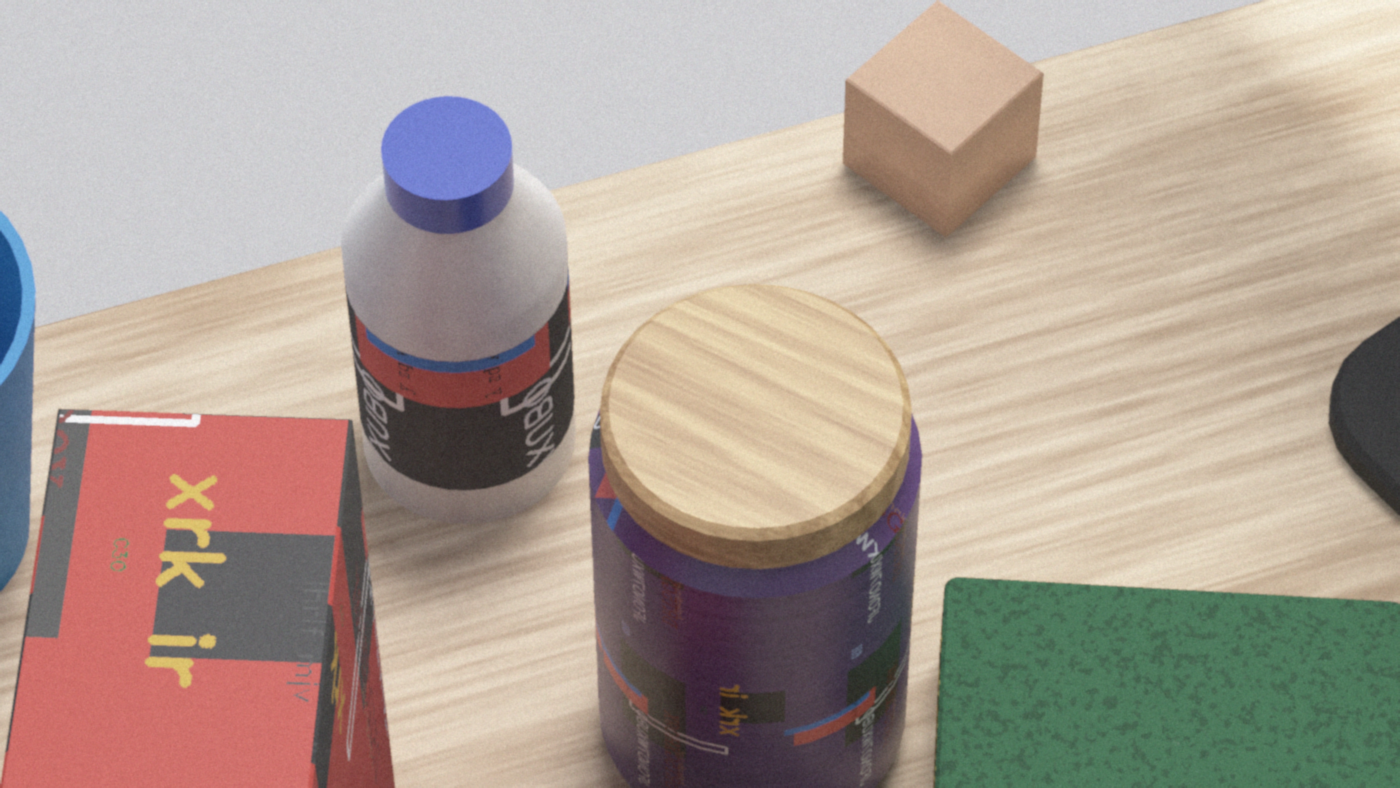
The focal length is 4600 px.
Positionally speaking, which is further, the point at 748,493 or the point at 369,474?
the point at 369,474

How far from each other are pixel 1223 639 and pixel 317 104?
42.71 inches

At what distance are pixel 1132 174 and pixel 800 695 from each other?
0.228 meters

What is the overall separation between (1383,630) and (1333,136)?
17.4 centimetres

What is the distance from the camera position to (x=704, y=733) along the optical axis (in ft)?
3.399

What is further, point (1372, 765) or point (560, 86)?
point (560, 86)

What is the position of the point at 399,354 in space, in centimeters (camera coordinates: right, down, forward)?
(-7.0, -0.9, 107.6)

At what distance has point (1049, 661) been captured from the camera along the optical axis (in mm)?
1069

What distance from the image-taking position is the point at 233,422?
94.5cm

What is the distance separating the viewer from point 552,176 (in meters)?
2.074

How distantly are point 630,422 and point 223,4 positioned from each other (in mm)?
1178

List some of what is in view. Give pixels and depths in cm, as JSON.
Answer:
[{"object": "cube", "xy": [942, 118], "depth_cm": 115.6}]

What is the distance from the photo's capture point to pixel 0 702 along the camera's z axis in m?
1.101

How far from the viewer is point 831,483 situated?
978 mm

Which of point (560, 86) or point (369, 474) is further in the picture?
point (560, 86)

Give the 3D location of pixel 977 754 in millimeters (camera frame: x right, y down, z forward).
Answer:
(64, 83, 1055)

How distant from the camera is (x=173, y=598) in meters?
0.920

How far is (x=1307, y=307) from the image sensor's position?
3.825 ft
